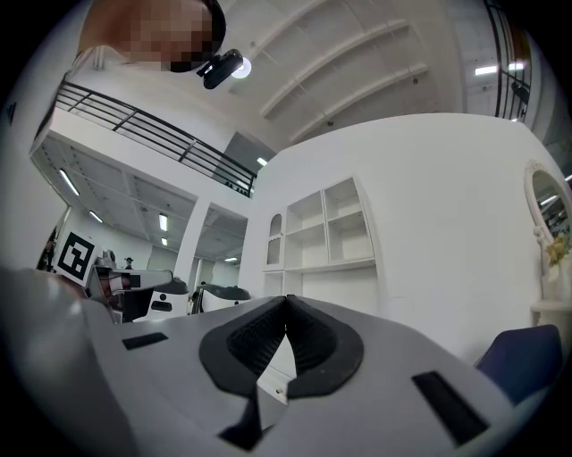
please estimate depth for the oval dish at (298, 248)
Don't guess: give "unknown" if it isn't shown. unknown
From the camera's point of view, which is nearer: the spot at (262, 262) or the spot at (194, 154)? the spot at (262, 262)
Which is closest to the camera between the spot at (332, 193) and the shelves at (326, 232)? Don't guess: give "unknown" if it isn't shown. the shelves at (326, 232)
